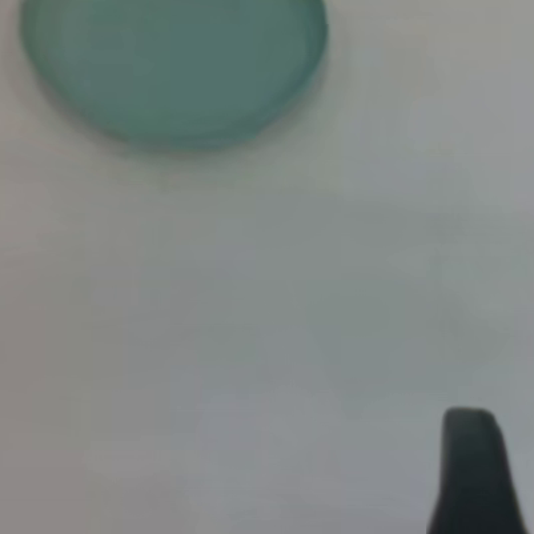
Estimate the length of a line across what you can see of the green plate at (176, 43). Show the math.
Physical span ≈ 19.9 cm
Edge pixels: (23, 44), (325, 44)
Span in the image = 325 - 23 = 302 px
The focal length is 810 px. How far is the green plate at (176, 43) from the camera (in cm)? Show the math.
Depth = focal length × physical span / span in the image = 810 × 19.9 / 302 = 53.4 cm
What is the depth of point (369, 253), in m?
0.500
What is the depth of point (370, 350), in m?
0.470
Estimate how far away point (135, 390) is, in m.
0.446
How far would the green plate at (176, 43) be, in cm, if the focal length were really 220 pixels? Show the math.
Depth = focal length × physical span / span in the image = 220 × 19.9 / 302 = 14.5 cm
